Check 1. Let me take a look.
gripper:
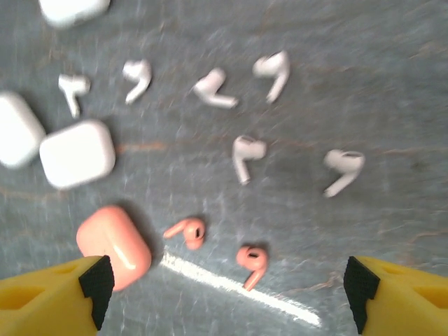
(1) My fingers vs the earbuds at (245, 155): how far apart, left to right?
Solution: Right 1.2 cm.
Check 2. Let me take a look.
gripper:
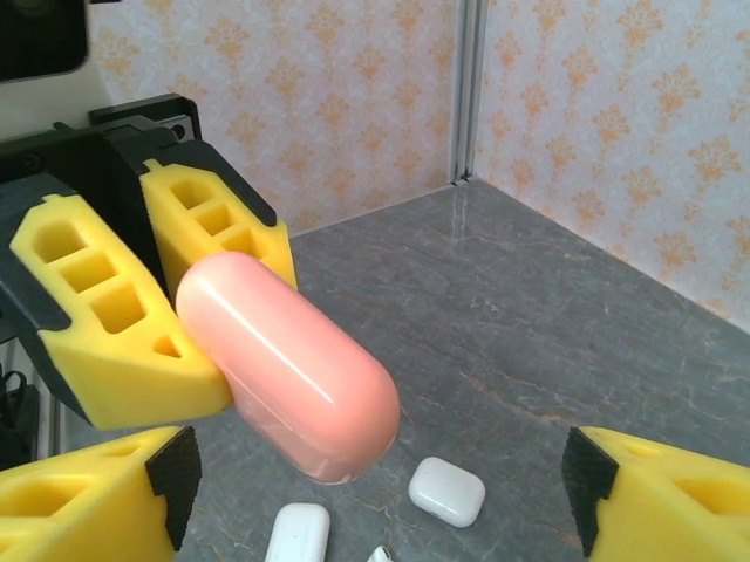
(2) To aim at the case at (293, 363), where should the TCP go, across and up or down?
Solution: Left 1.8 cm, up 1.6 cm.
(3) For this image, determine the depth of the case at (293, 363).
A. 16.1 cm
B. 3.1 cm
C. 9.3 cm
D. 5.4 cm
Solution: C
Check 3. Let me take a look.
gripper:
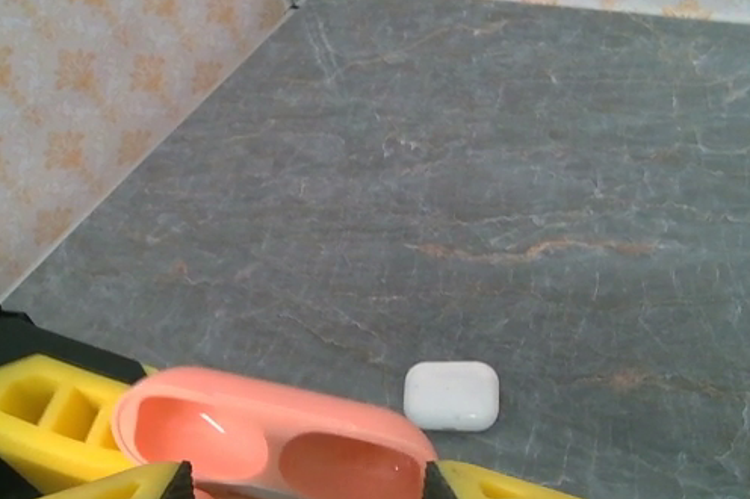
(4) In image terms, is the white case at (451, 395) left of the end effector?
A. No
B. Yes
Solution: A
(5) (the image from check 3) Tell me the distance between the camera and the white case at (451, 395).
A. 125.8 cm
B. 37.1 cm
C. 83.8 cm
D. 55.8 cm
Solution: B
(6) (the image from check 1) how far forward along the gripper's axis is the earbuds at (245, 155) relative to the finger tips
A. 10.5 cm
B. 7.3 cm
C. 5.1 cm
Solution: A
